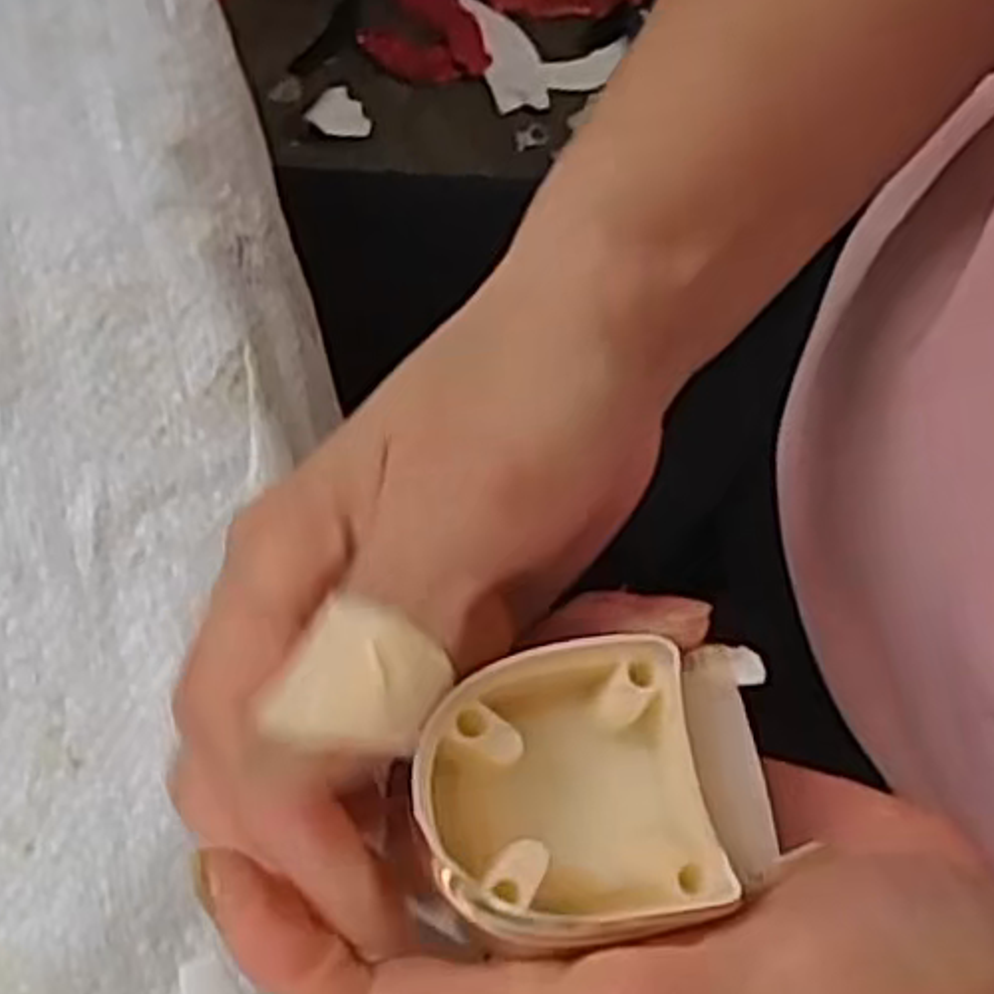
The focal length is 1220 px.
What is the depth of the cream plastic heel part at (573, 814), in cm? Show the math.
Opposite edges: (411, 794), (770, 794)
Real size ≈ 5.9 cm
Size in pixels = 770 - 411 = 359 px
Distance from the camera = focal length * real size / size in pixels = 1220 * 5.9 / 359 = 20.1 cm
